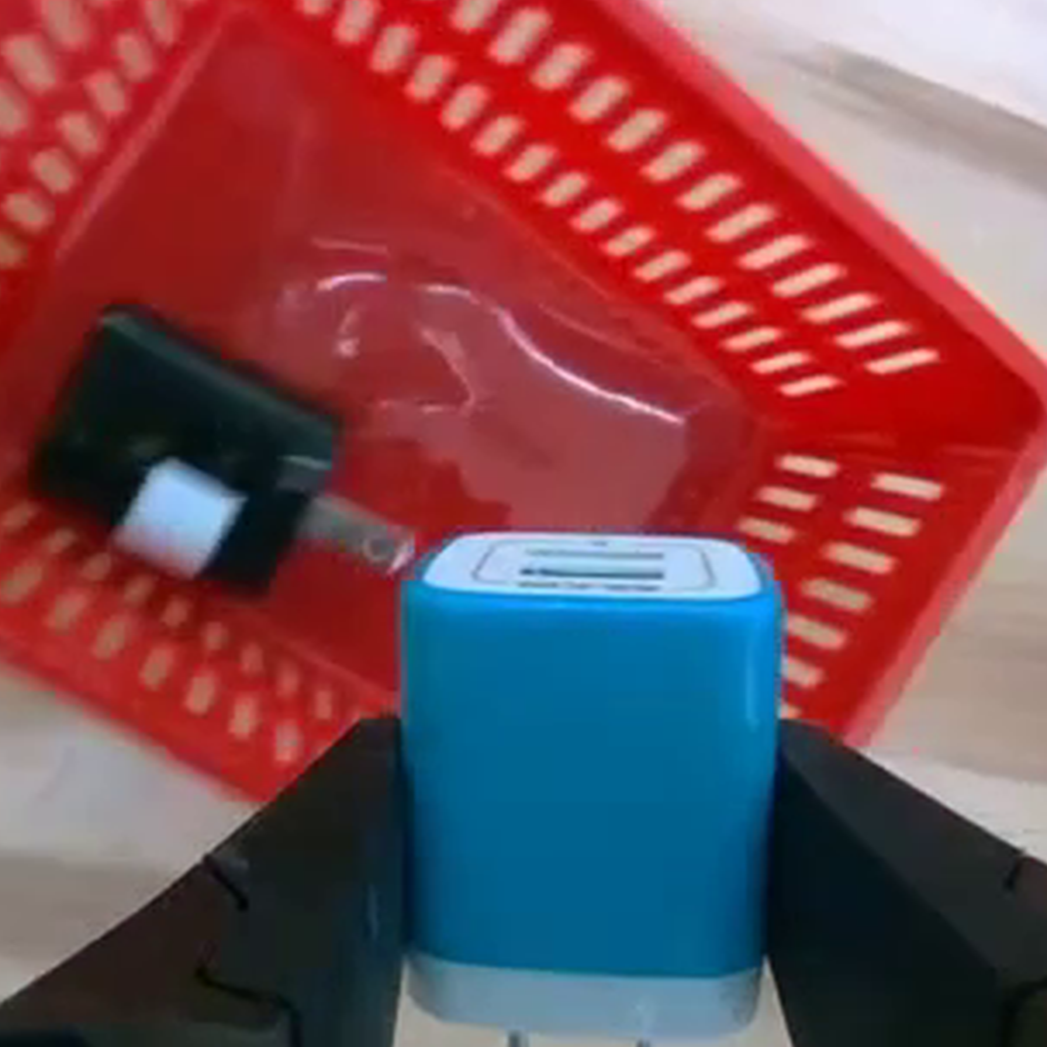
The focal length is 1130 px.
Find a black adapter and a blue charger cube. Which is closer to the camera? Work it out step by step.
Black adapter: pixel (188, 457), depth ≈ 16.3 cm
Blue charger cube: pixel (596, 768), depth ≈ 9.0 cm
Depths: 9.0 < 16.3
Answer: blue charger cube
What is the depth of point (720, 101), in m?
0.154
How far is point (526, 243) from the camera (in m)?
0.200
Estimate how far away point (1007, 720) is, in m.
0.238
